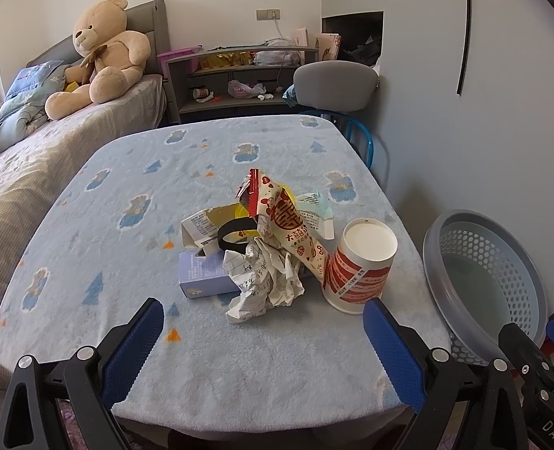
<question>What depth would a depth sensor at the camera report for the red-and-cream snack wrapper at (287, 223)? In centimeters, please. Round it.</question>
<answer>About 23 cm.</answer>
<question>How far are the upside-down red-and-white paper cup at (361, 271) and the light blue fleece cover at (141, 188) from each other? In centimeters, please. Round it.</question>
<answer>About 40 cm.</answer>
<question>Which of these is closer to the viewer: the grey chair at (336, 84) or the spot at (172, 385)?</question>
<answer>The spot at (172, 385).</answer>
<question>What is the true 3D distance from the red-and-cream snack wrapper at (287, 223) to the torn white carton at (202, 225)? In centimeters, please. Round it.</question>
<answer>About 9 cm.</answer>
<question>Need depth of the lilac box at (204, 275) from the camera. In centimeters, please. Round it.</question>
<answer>About 24 cm.</answer>
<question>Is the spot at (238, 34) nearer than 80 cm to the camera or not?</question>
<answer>No.</answer>
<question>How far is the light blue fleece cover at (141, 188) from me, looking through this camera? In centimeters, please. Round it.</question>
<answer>About 41 cm.</answer>
